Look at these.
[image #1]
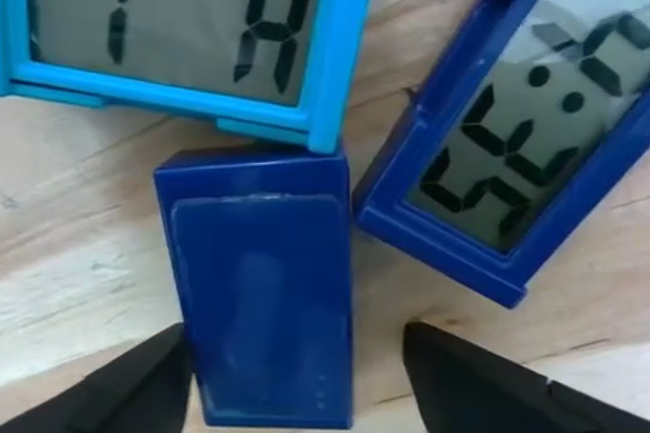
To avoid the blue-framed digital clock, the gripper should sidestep left.
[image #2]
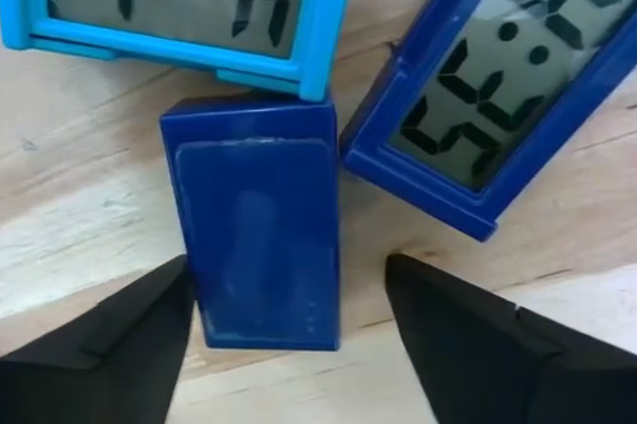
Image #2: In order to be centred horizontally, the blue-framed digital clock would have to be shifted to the left.
